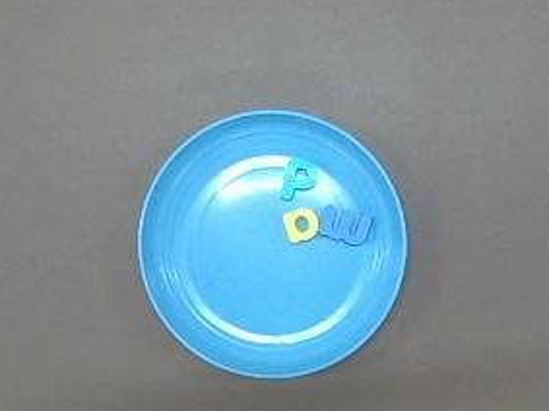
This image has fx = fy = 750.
[INFO] distance from camera to pixel (255, 49): 58.0 cm
[INFO] pixel (359, 408) → pixel (435, 35) length: 28.7 cm
[INFO] pixel (226, 183) range from camera: 57.3 cm
[INFO] depth reading for pixel (154, 262): 56.3 cm
[INFO] pixel (359, 408) depth estimate: 57.2 cm
[INFO] pixel (280, 57) z distance from camera: 57.9 cm
